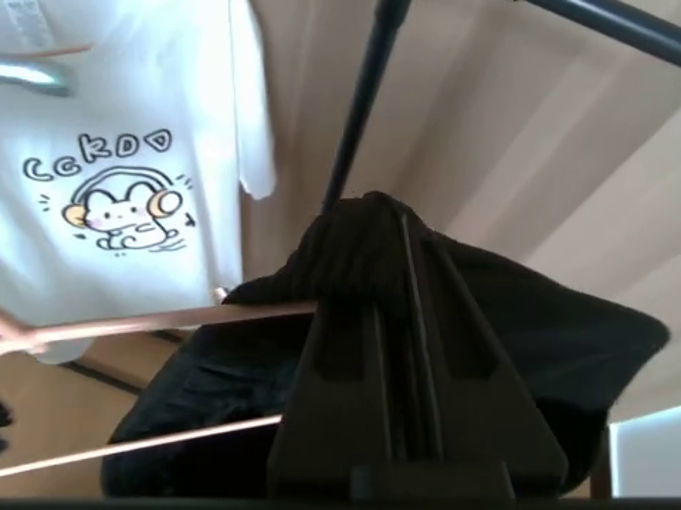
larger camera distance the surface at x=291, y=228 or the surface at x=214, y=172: The surface at x=291, y=228
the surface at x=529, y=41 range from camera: 0.54 meters
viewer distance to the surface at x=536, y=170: 0.69 meters
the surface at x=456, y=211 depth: 0.82 meters
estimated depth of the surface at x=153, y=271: 0.80 meters
